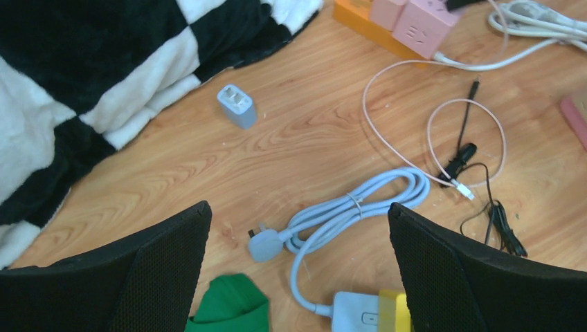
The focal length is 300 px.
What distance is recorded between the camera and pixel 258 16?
40.0 cm

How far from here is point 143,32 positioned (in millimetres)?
292

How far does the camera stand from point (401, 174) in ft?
1.062

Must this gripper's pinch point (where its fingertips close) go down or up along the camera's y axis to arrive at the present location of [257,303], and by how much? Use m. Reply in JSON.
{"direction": "down", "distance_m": 0.122}

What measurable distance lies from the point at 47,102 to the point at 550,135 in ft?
1.861

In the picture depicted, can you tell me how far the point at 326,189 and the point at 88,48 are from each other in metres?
0.278

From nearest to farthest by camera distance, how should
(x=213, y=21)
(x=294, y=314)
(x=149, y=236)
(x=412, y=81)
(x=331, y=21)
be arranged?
(x=149, y=236)
(x=294, y=314)
(x=213, y=21)
(x=412, y=81)
(x=331, y=21)

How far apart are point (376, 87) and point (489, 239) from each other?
0.234 m

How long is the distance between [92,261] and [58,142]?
29.5 centimetres

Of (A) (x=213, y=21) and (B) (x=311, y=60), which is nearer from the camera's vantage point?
(A) (x=213, y=21)

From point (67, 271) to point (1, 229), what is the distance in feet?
1.163

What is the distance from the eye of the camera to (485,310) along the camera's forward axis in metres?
0.070

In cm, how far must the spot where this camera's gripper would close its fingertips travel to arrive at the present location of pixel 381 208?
21.3

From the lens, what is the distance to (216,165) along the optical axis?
1.222ft

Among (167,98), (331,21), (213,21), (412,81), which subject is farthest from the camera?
(331,21)

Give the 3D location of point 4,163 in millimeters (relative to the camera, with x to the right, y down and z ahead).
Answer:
(-253, -5, 254)

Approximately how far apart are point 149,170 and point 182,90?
110mm

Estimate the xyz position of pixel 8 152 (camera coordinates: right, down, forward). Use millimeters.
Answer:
(-247, -14, 251)

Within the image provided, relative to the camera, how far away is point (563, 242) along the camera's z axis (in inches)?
13.48

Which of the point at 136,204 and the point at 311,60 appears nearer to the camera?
the point at 136,204

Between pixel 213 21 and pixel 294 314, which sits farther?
pixel 213 21

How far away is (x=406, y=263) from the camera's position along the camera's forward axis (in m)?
0.122

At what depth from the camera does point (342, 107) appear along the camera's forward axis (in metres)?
0.398

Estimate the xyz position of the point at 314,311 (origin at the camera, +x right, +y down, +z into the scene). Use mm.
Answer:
(16, 146, 305)

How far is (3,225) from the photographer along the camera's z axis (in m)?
0.300

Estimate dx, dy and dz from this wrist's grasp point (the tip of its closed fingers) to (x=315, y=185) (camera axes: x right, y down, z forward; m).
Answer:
(0.022, 0.002, 0.215)

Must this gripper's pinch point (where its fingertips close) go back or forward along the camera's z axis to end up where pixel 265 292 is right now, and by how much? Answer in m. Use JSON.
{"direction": "forward", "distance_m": 0.177}
